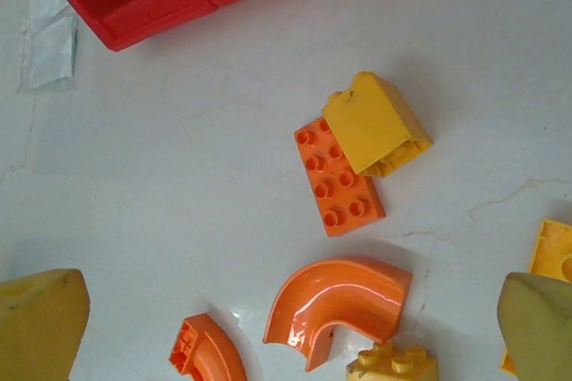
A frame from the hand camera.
Question: To shift the view from the orange flat brick at (338, 175) toward the smaller arch at (207, 359), should the camera pan right or left?
Answer: left

Question: On a centred gripper, which side is a bumper pad against the yellow brick at (375, 124) least needed, right or left?
Answer: left

Question: Which is horizontally closer to the left edge of the image, the smaller arch at (207, 359) or the orange flat brick at (338, 175)?
Answer: the smaller arch

